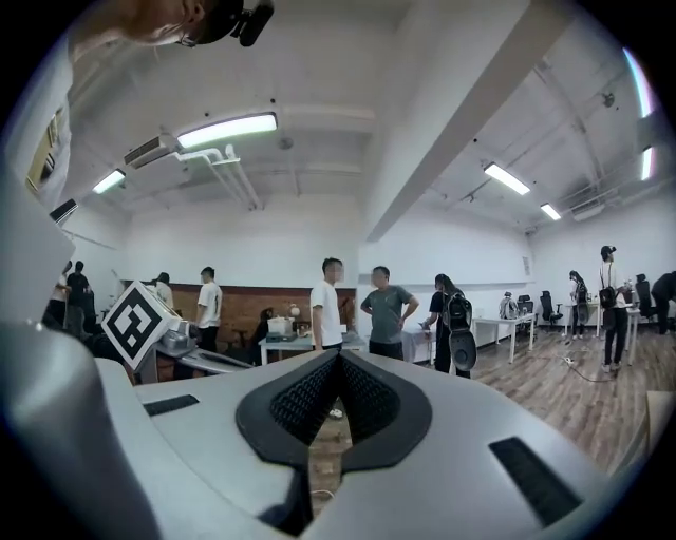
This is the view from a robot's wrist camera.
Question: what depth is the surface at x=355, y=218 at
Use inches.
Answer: 98.1 inches

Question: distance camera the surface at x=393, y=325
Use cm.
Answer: 157.9 centimeters

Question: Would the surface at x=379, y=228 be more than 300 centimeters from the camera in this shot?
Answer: No

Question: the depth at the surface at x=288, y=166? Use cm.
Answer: 196.3 centimeters

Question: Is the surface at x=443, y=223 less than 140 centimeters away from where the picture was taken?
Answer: No

